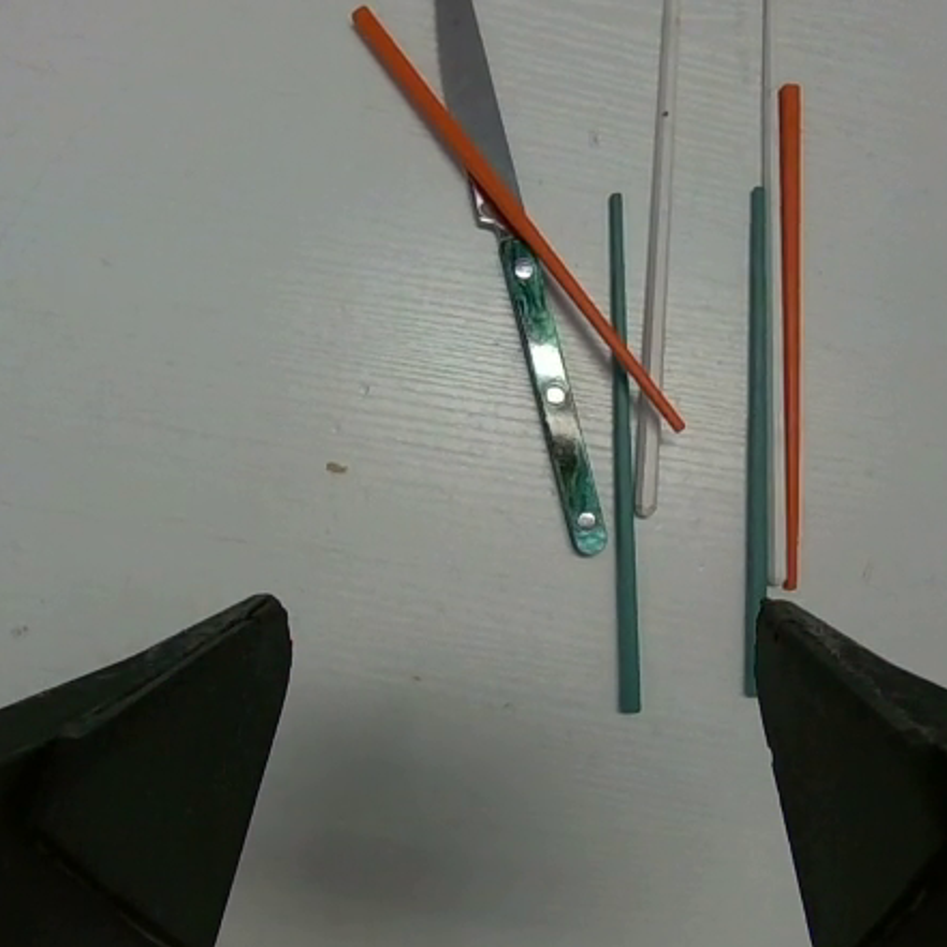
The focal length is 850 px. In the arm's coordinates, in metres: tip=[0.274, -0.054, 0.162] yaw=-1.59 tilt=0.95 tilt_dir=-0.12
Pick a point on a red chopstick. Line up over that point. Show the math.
Red chopstick: pixel (494, 183)
Where the gripper would land: (477, 594)
Error right in the picture ≈ 0.005 m
Error up in the picture ≈ 0.145 m
Picture right, in the arm's axes = (cos(yaw), sin(yaw)) = (cos(-1.59), sin(-1.59)) = (-0.019, -1.000)
Picture up, in the arm's axes = (-sin(yaw), cos(yaw)) = (1.000, -0.019)
Move = error right × picture right + error up × picture up = 0.005 × (-0.019, -1.000) + 0.145 × (1.000, -0.019) = (0.145, -0.008) m
Target = tip + move = (0.274, -0.054) + (0.145, -0.008) = (0.419, -0.062) m
Length of the move = √(0.145² + (-0.008)²) = 0.145 m
Lined up before moving (within 0.02 m)? 0.145 ≥ 0.02, so no
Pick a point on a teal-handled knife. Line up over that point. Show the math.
Teal-handled knife: pixel (467, 80)
Where the gripper would land: (477, 594)
Error right in the picture ≈ -0.005 m
Error up in the picture ≈ 0.185 m
Picture right, in the arm's axes = (cos(yaw), sin(yaw)) = (cos(-1.59), sin(-1.59)) = (-0.019, -1.000)
Picture up, in the arm's axes = (-sin(yaw), cos(yaw)) = (1.000, -0.019)
Move = error right × picture right + error up × picture up = -0.005 × (-0.019, -1.000) + 0.185 × (1.000, -0.019) = (0.185, 0.001) m
Target = tip + move = (0.274, -0.054) + (0.185, 0.001) = (0.459, -0.053) m
Length of the move = √(0.185² + 0.001²) = 0.185 m
Lined up before moving (within 0.02 m)? 0.185 ≥ 0.02, so no
